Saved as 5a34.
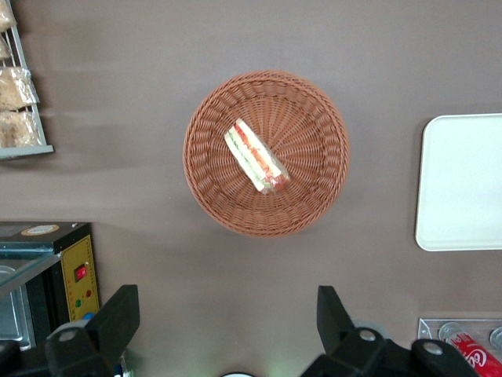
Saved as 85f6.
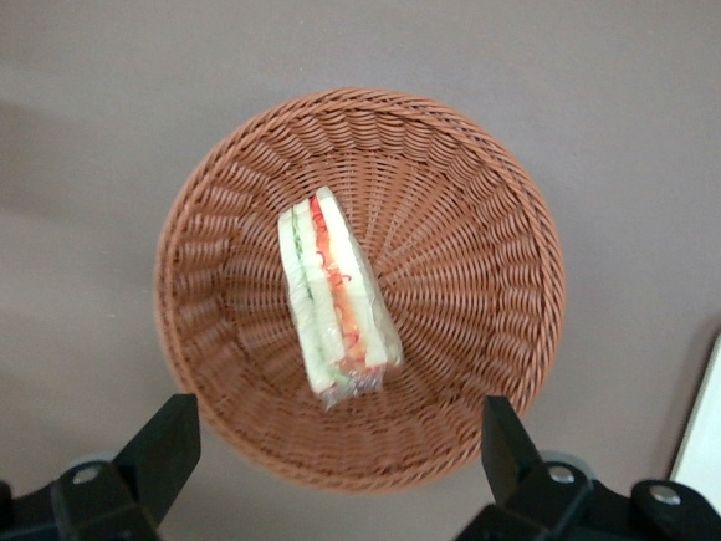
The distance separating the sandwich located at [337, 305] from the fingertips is 5.0 inches.
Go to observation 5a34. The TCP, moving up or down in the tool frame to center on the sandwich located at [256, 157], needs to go 2.1 inches up.
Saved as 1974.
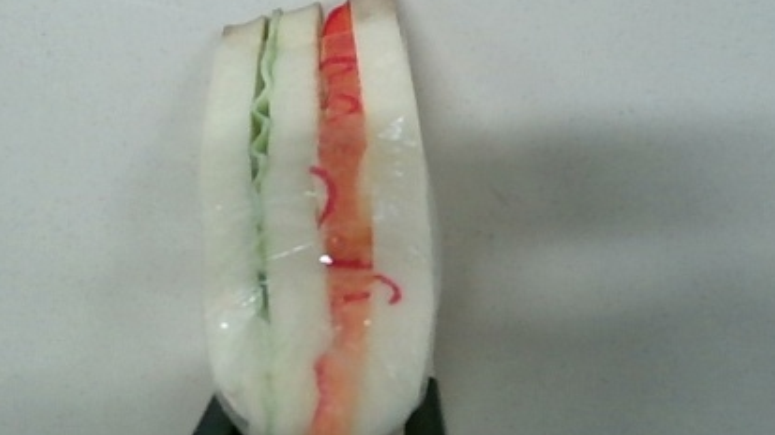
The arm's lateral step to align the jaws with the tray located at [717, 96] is 4.0 inches right.
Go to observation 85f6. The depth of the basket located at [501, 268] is 14.9 inches.
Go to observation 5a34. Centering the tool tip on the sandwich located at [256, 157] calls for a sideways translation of 0.8 inches right.
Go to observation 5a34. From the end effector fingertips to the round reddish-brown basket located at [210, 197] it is 16.5 inches.
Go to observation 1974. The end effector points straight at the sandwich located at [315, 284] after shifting 0.1 inches left and 1.4 inches up.
